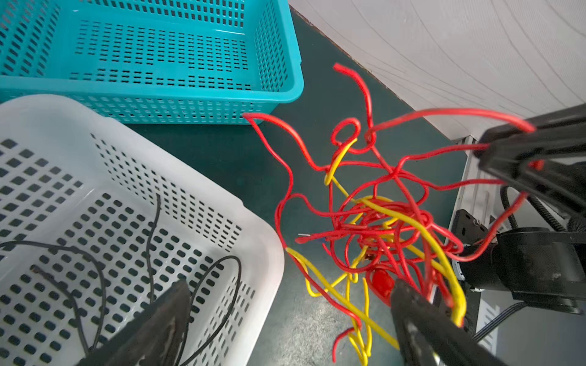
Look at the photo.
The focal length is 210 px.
Pick whichever of the blue basket at 155,61 and the white basket at 84,173 is closer to the fingertips.
A. the blue basket B. the white basket
Answer:
B.
